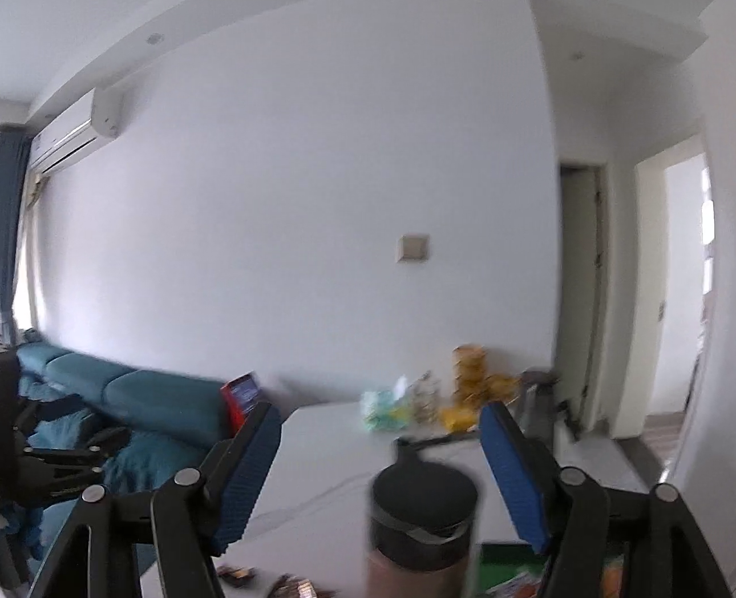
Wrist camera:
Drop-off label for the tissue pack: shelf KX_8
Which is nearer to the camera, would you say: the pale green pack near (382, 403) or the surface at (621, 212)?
pale green pack near (382, 403)
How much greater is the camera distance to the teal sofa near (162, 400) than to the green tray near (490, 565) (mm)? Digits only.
717
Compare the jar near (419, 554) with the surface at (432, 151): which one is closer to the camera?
jar near (419, 554)
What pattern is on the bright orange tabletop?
The tabletop is white, not orange, with faint grey veining.
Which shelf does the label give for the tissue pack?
The label gives shelf KX_8.
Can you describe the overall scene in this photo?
It shows an indoor living space with plain pale walls, seating along one side and a table with assorted items on it. Dark gripper fingers reach in from the bottom of the view, and doorways open off a passage on the right.
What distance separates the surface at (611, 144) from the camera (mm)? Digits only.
1842
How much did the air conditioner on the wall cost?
The photo can't show what the air conditioner cost.
